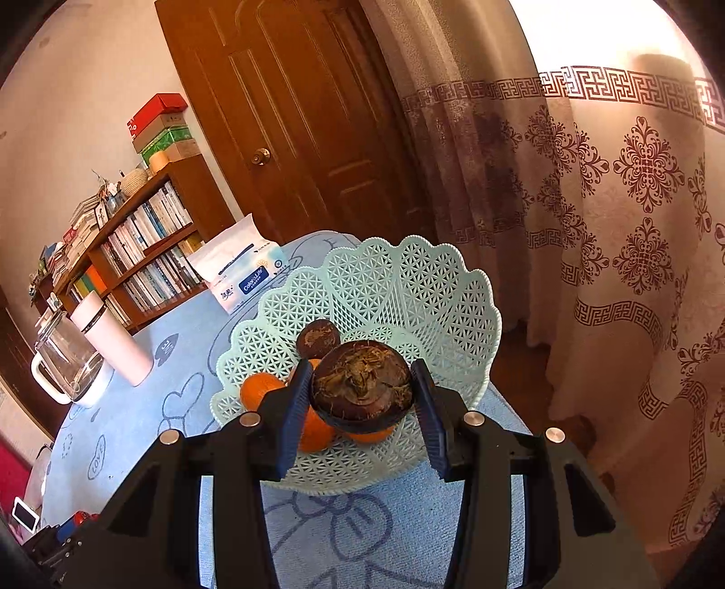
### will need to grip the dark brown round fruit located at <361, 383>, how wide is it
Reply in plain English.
The dark brown round fruit located at <361, 383> is roughly 0.039 meters across.

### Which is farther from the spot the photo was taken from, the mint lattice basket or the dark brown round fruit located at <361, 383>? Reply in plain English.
Seen from the camera, of the mint lattice basket and the dark brown round fruit located at <361, 383> the further one is the mint lattice basket.

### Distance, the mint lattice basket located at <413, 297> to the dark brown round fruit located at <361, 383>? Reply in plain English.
From the mint lattice basket located at <413, 297> to the dark brown round fruit located at <361, 383> it is 0.148 meters.

